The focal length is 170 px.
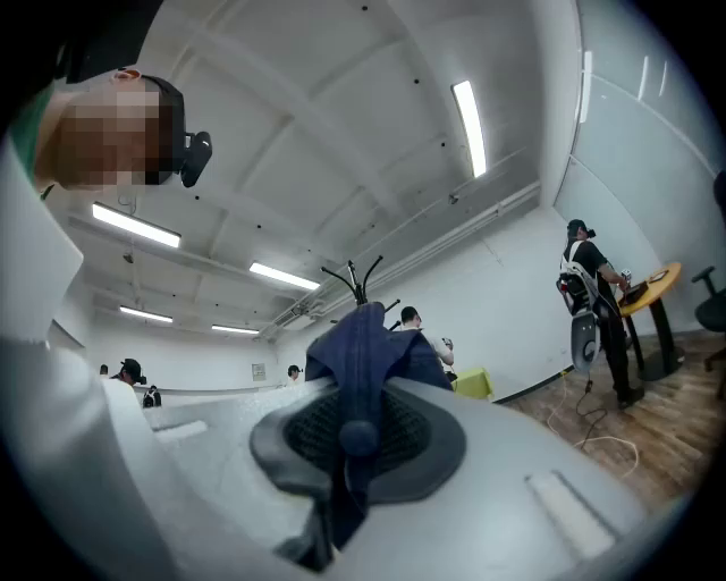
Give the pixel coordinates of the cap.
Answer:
(576, 227)

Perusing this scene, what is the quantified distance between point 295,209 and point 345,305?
2497 mm

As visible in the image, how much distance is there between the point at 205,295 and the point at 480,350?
5956 mm

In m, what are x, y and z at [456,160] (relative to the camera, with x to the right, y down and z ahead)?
(1.671, -2.329, 2.462)

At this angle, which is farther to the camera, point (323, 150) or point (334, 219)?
point (334, 219)

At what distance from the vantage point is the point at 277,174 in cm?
207.9

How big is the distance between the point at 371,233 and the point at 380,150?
1702 mm

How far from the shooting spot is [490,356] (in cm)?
229.4

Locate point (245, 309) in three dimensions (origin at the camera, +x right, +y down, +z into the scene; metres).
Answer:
(-3.365, 0.579, 4.278)

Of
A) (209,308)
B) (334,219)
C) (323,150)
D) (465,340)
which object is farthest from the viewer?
(209,308)

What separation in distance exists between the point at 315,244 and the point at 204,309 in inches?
147.44

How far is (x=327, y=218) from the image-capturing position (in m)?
3.035

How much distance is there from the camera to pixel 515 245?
2.400 m

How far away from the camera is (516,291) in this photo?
2273 millimetres

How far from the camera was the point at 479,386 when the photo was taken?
65.12 inches

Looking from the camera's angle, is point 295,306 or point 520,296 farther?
point 295,306

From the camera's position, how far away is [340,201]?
2816mm

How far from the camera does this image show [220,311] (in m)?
4.014
